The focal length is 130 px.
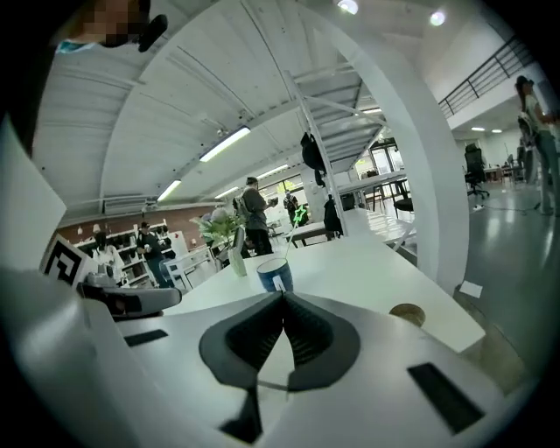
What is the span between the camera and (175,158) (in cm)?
263.2

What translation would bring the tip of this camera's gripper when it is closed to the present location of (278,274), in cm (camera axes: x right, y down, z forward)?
(0.2, 6.3, 18.8)

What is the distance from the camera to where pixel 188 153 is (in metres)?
2.692

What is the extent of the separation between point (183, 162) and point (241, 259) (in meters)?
3.921

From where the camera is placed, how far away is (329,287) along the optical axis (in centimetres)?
32.6

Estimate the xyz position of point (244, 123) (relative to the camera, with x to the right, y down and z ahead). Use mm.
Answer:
(-798, -2212, 2447)

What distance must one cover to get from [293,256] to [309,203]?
5.401 m

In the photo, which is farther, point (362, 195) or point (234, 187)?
point (234, 187)

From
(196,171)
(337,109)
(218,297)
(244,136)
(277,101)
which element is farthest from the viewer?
(196,171)

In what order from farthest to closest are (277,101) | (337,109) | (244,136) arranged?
(244,136)
(277,101)
(337,109)

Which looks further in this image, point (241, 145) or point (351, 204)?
point (241, 145)

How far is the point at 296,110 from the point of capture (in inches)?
85.73

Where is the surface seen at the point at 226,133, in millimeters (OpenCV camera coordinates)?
(-982, -1634, 2005)

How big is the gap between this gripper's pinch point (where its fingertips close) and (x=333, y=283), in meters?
0.297

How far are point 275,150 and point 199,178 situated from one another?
9.583 feet

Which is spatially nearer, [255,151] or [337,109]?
[337,109]

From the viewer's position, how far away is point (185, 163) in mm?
3033

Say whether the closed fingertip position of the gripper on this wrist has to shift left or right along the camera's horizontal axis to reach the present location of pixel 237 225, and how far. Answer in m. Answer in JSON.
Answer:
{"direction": "left", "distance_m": 0.197}

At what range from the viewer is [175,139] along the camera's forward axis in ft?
6.679

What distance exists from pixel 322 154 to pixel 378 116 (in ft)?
1.709

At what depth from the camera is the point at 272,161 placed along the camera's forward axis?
15.593 ft

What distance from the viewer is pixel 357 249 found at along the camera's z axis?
1.592 feet

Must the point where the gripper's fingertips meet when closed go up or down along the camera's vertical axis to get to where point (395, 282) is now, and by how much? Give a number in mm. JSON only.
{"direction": "down", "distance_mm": 83}

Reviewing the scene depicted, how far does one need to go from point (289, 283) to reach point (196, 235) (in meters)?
5.789

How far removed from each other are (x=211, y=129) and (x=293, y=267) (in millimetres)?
3164

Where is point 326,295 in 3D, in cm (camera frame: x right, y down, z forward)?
(11.5, 17.8, 29.9)

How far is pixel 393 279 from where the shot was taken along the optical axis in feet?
0.819
